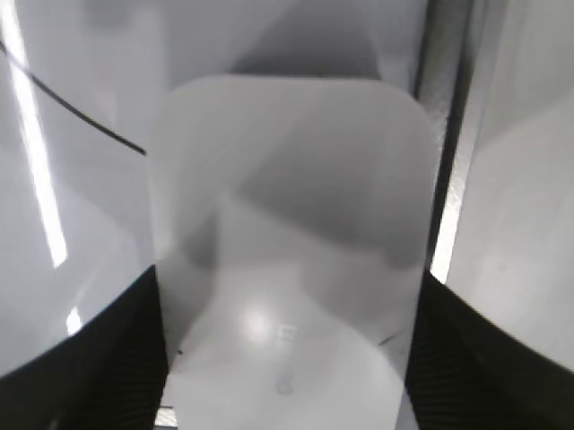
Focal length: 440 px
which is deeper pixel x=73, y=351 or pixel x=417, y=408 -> pixel x=417, y=408
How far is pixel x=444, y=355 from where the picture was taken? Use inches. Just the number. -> 3.4
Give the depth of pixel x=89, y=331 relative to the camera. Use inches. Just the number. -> 3.3
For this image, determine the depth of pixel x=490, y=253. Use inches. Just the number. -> 5.8
